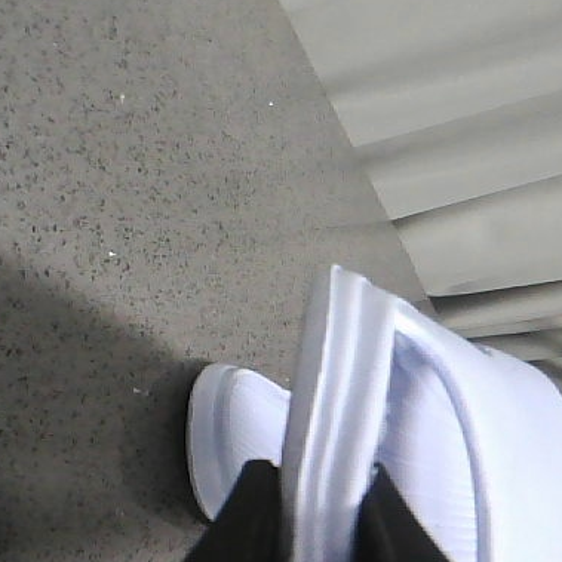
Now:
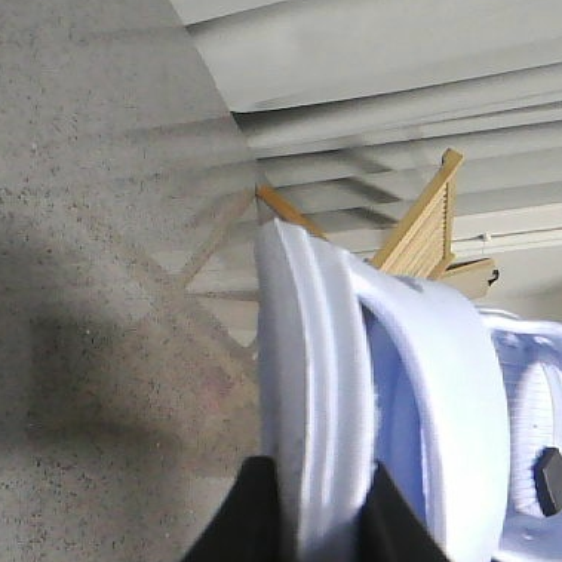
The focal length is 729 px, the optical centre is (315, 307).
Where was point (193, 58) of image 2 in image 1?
[397, 247]
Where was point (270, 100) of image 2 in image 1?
[465, 283]
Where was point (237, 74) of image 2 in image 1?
[436, 261]
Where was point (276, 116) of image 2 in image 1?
[469, 300]
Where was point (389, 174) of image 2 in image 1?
out of view
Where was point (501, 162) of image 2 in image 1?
out of view
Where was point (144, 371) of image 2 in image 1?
hidden
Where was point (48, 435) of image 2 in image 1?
hidden
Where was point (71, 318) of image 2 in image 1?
hidden
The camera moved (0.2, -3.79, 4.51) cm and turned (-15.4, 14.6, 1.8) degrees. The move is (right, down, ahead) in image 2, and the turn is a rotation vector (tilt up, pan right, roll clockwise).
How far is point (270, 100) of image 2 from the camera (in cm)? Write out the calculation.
In image 1: (465, 283)
Lens distortion: small
Without the rotation = (465, 283) rotated by (15.4, -14.6, -1.8) degrees = (275, 80)
Disparity in y = 80 - 100 = -20 px
Pixels from centre = 80 - 307 = -227 px
Depth = (focal length · move down - pixels from centre · move ahead) / disparity = (729 · (-3.79) - (-227) · 4.51) / (-20) = (-2762.91 - (-1023.77)) / (-20) = -1739.14 / (-20) = 87.0 cm
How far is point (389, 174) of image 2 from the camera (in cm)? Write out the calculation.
In image 1: out of view, so can't triangulate
Depth by eye ≈ 113.2 cm
